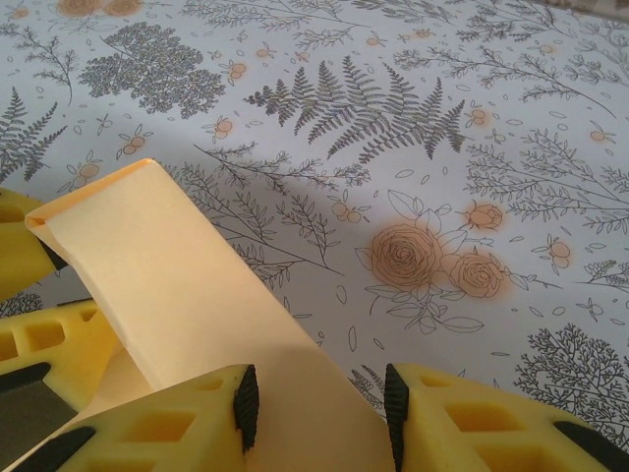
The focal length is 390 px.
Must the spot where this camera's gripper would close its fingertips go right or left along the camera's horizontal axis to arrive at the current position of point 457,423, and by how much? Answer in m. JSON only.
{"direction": "right", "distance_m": 0.025}

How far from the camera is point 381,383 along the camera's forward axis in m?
0.190

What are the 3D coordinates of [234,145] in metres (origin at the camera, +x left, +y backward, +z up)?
(0.057, -0.263, 0.062)

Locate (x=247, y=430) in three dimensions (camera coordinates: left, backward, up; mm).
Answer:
(15, -81, -41)

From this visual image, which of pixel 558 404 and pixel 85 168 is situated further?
pixel 85 168

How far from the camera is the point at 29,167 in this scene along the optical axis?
26.0cm

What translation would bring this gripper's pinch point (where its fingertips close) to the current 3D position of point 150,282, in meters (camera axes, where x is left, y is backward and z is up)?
(0.047, -0.012, 0.023)

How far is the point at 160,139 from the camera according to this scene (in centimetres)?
26.7

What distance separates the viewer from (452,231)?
0.228m

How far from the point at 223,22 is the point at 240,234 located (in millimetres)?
208

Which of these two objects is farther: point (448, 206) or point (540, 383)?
point (448, 206)

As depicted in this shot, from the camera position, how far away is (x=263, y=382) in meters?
0.094

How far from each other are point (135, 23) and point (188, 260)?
0.315 m

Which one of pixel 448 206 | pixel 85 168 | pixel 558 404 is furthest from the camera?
pixel 85 168

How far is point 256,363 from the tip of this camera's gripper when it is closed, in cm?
1.7

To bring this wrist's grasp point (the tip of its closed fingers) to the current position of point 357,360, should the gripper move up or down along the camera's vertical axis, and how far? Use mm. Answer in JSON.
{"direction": "down", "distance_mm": 28}

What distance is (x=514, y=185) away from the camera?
24.1 cm

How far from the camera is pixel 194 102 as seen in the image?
283 mm

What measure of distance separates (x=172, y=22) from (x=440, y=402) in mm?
367

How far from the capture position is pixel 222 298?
0.104 meters

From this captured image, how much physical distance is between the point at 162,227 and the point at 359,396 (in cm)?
7.4

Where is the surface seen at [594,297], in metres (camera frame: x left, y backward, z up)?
(-0.151, -0.207, -0.034)

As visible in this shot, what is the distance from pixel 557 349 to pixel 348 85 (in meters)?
0.218

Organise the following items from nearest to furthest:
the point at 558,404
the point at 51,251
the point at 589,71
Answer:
the point at 51,251 → the point at 558,404 → the point at 589,71

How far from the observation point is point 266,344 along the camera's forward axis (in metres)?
0.099

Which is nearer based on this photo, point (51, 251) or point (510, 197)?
point (51, 251)

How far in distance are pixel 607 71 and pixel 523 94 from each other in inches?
2.84
